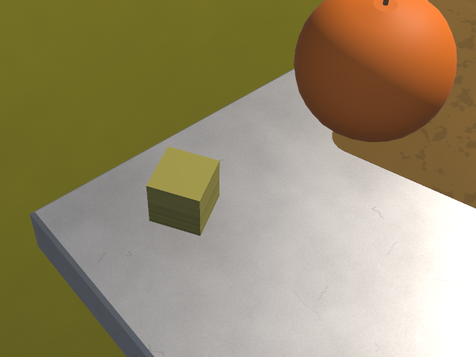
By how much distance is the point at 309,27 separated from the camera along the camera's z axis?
0.414m

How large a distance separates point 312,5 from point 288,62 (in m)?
0.057

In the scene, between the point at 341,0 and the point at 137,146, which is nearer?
the point at 341,0

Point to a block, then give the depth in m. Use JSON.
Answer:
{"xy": [183, 190], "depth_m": 0.388}

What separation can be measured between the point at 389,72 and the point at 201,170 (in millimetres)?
95

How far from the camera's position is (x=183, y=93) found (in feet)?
2.333

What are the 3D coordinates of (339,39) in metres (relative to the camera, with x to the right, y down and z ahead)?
(0.046, -0.063, 0.398)

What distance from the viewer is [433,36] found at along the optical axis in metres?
0.399

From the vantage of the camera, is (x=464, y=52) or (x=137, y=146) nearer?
(x=464, y=52)

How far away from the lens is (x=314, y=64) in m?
0.406

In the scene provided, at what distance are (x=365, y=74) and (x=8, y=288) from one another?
1.422ft

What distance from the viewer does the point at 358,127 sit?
0.411 metres

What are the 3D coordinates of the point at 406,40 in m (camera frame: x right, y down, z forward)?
(0.075, -0.062, 0.393)

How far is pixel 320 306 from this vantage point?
38.1cm

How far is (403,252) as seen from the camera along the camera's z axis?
40.1 centimetres

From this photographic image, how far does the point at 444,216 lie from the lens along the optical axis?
16.32 inches

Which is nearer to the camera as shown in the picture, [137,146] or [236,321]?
[236,321]

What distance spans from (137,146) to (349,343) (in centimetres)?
38.2
